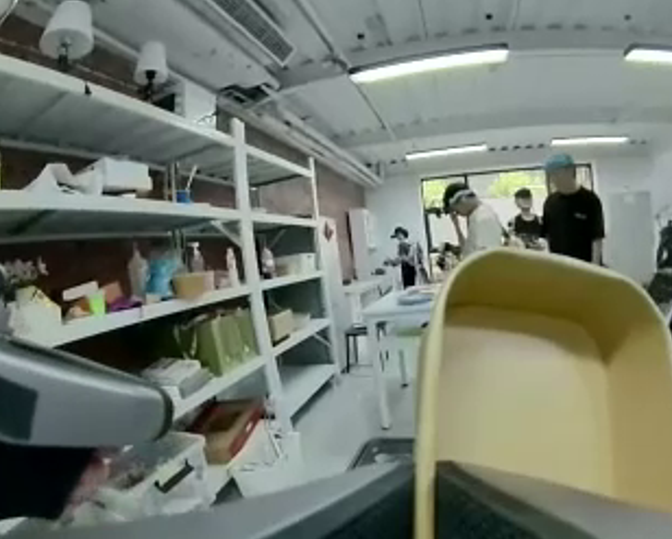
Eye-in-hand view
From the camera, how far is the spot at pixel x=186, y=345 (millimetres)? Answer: 1725 mm.
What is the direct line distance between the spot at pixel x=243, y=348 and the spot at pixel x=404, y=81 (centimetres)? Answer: 317.9 cm.
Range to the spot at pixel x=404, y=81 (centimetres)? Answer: 339.3 cm.
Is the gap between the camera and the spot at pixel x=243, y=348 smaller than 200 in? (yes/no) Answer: Yes.
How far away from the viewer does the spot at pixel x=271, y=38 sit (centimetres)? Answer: 224.5 cm.
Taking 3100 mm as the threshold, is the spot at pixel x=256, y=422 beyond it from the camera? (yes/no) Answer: No.
